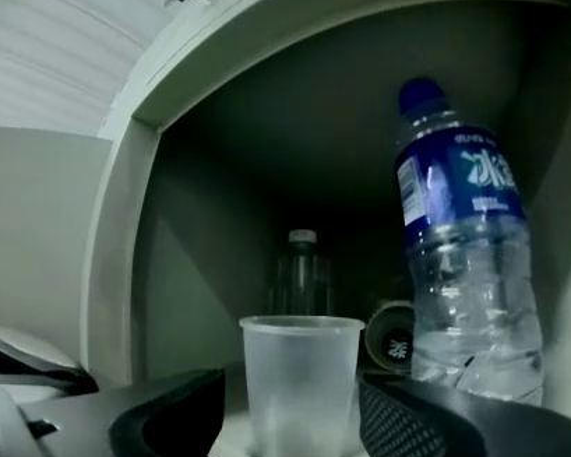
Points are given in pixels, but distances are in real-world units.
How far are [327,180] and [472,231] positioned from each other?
189 millimetres

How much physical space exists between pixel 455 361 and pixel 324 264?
201 millimetres

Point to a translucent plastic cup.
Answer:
[300,390]

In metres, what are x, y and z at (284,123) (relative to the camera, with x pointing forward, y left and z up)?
(0.178, 0.001, 0.091)

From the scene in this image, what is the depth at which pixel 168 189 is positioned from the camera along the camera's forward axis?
17.9cm

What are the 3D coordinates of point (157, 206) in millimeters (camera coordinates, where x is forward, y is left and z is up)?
(168, 109, 22)

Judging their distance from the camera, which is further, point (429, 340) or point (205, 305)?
point (205, 305)

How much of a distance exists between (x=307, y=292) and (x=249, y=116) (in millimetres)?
195

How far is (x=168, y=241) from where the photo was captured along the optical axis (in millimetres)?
170

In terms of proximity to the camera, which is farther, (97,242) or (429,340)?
(97,242)

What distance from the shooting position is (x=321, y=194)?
0.28 m

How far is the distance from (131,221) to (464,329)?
184 millimetres

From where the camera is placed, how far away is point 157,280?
0.15m

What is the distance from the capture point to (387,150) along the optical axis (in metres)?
0.19

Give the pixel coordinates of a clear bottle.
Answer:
[300,273]

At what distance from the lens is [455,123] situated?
0.09m

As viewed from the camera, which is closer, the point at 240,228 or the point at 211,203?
the point at 211,203

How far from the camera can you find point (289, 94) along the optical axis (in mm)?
151

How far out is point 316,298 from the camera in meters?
0.24

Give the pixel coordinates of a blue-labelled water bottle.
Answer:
(464, 267)
